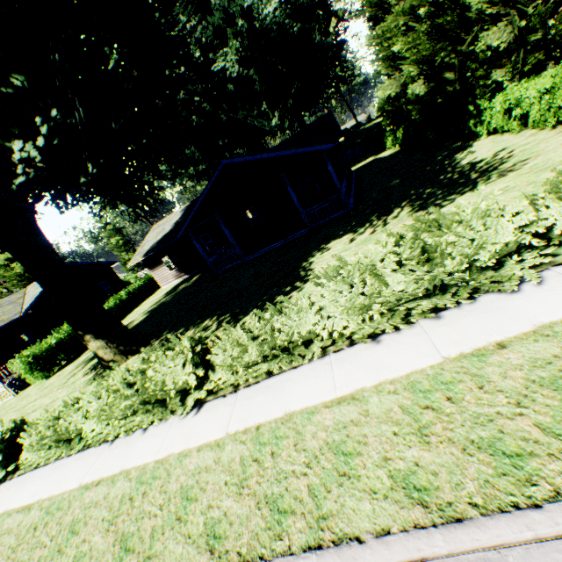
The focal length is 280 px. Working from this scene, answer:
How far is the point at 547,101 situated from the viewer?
33.4ft

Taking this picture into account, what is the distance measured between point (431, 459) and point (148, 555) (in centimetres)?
408

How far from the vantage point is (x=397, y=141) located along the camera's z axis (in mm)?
27547

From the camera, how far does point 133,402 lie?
660cm

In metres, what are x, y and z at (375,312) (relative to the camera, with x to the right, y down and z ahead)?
(1.85, 0.61, 5.52)

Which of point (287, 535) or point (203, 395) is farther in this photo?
point (203, 395)

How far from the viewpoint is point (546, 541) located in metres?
2.34

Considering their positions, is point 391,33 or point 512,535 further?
point 391,33

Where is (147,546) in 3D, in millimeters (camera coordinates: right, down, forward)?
(-1927, 3848, 4070)

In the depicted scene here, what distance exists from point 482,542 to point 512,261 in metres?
4.20

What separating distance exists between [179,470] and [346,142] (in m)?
57.0

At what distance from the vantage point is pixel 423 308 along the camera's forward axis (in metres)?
4.90

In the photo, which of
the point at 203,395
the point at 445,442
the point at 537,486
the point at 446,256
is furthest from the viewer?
the point at 203,395

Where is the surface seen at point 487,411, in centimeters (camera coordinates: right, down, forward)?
(243, 153, 330)

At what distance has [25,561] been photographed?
508 cm

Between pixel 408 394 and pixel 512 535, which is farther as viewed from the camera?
pixel 408 394

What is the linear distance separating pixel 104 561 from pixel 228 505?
219 centimetres

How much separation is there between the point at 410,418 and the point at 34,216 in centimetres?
1304

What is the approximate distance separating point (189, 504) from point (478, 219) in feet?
21.9

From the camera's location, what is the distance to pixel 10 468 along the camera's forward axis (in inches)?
336

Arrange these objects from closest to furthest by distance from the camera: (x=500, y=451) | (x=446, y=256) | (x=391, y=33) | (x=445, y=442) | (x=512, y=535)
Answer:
1. (x=512, y=535)
2. (x=500, y=451)
3. (x=445, y=442)
4. (x=446, y=256)
5. (x=391, y=33)

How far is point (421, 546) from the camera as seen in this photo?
2607 millimetres

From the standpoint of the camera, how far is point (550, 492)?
2488 millimetres
